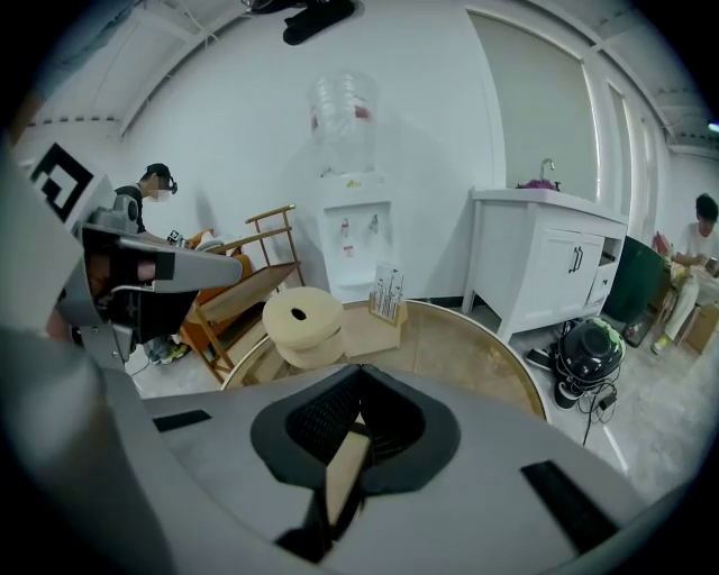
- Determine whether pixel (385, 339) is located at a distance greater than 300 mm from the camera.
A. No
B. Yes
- B.
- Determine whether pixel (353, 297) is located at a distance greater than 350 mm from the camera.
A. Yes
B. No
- A.
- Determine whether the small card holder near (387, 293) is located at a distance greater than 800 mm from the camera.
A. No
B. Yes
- A.
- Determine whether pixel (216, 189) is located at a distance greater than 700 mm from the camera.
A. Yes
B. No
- A.
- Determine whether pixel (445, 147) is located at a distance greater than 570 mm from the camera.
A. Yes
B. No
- A.
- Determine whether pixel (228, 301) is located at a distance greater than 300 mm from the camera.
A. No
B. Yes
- B.
